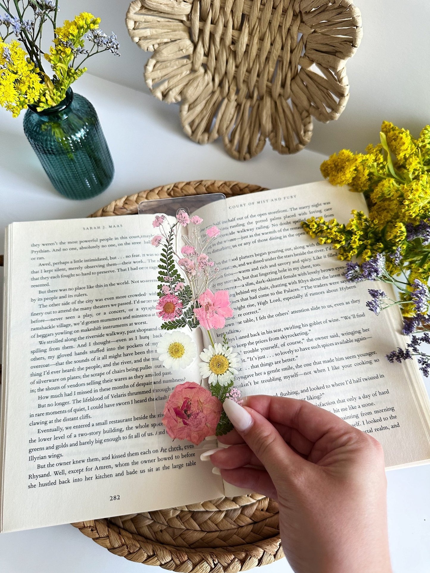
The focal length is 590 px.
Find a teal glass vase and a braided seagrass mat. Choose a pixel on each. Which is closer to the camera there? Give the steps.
Teal glass vase: pixel (71, 146), depth ≈ 45.9 cm
Braided seagrass mat: pixel (201, 521), depth ≈ 41.0 cm
Compare the depths: 41.0 < 45.9
Closer to the camera: braided seagrass mat
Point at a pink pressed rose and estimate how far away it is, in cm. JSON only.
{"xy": [191, 413], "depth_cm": 40.0}
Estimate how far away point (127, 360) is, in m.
0.428
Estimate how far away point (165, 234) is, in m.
0.442
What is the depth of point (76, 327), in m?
0.440
